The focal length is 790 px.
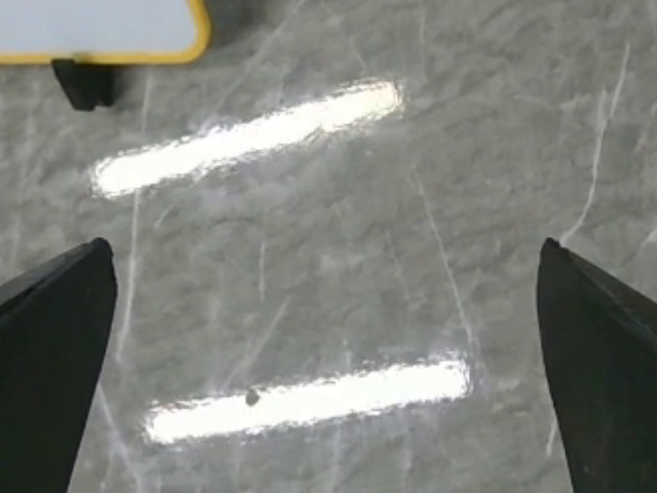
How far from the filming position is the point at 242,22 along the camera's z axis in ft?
1.275

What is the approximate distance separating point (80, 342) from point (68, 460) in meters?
0.019

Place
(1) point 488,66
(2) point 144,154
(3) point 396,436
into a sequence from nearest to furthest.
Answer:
1. (1) point 488,66
2. (3) point 396,436
3. (2) point 144,154

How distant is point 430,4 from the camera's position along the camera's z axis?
35.6 cm

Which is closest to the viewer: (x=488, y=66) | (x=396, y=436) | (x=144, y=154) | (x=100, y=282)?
(x=100, y=282)

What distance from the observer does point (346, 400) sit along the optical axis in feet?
1.284

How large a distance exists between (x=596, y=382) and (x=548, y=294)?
30 mm

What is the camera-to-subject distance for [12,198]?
1.468 feet

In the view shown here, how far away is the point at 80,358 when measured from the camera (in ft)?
0.445

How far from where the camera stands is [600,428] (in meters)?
0.111

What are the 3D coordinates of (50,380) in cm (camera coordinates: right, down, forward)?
(-4.2, 2.0, 12.2)

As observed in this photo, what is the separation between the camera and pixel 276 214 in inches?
15.47

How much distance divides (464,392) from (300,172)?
0.130 meters

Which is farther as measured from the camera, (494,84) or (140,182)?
(140,182)

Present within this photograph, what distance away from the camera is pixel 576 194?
1.126 feet

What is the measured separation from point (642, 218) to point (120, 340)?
0.272 m

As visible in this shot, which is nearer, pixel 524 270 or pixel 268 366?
pixel 524 270

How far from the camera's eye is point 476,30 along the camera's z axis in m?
0.350

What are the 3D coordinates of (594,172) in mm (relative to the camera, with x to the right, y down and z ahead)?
(117, -33, 340)

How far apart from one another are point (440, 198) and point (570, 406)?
243 millimetres

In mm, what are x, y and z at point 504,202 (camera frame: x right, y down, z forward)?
(80, -20, 354)

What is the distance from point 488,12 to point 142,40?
165mm

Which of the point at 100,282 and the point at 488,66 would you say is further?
the point at 488,66
